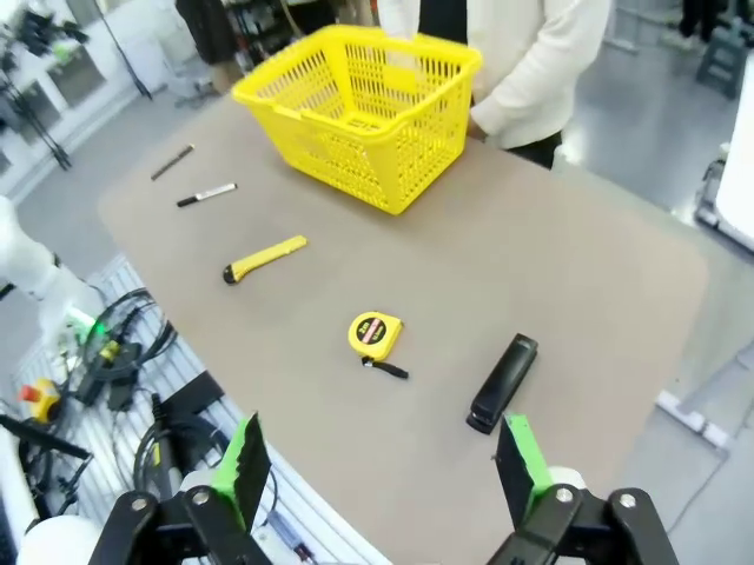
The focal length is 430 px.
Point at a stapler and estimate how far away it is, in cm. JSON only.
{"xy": [503, 381], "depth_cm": 44.6}
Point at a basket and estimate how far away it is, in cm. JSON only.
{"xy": [359, 97], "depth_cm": 79.0}
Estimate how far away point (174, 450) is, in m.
0.640
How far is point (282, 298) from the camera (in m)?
0.621
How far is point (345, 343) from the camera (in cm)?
56.0
